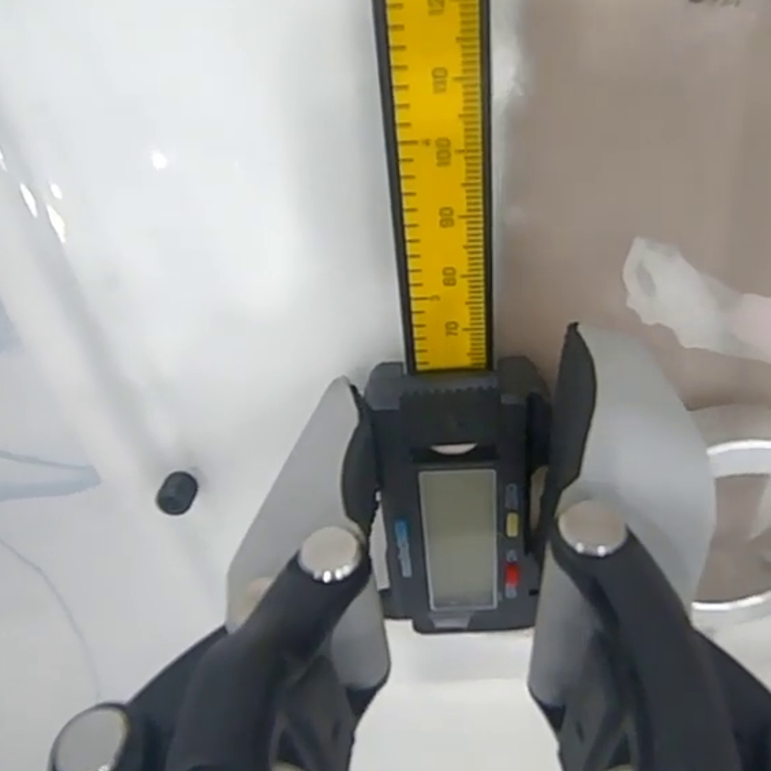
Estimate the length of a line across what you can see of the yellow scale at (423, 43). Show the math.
Physical size ≈ 1.4 cm
Edge pixels: (379, 38), (483, 31)
Size in the image = sqrt((483 - 379)^2 + (38 - 31)^2) = 104 px
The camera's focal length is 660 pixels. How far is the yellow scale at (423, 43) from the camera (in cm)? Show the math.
Depth = focal length * physical size / size in the image = 660 * 1.4 / 104 = 8.9 cm
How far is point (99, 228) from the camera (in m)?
0.114
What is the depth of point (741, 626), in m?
0.168
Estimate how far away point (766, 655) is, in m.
0.175
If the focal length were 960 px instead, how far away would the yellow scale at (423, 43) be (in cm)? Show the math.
Depth = focal length * physical size / size in the image = 960 * 1.4 / 104 = 12.9 cm
